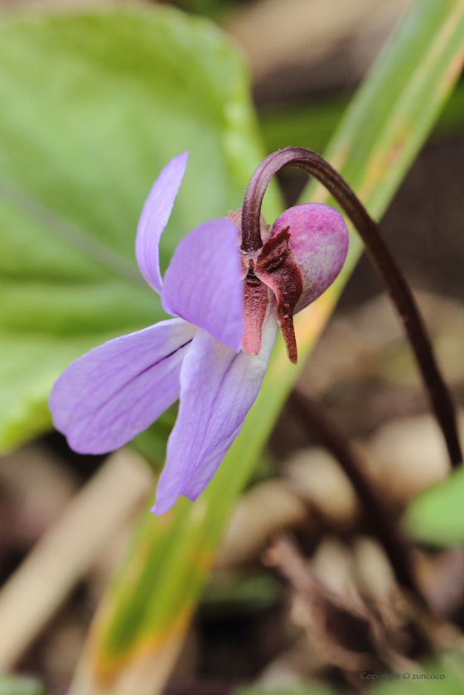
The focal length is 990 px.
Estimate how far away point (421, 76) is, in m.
0.084
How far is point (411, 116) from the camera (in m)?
0.084
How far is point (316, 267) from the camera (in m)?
0.064
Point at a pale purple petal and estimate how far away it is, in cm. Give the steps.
Location: (210, 411)
Edge pixels: (163, 512), (273, 312)
Span in pixels = √((273 − 163)² + (512 − 312)²) = 228 px
Actual span ≈ 1.4 cm
Distance = focal length × actual span / span in pixels = 990 × 1.4 / 228 = 6.1 cm
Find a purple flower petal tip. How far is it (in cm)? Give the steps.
Location: (120, 386)
Edge pixels: (64, 433), (195, 327)
Span in pixels = √((195 − 64)² + (433 − 327)²) = 169 px
Actual span ≈ 1.1 cm
Distance = focal length × actual span / span in pixels = 990 × 1.1 / 169 = 6.4 cm
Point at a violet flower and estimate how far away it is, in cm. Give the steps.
Location: (198, 336)
Edge pixels: (101, 452), (305, 204)
Span in pixels = √((305 − 101)² + (452 − 204)²) = 321 px
Actual span ≈ 2.0 cm
Distance = focal length × actual span / span in pixels = 990 × 2.0 / 321 = 6.2 cm
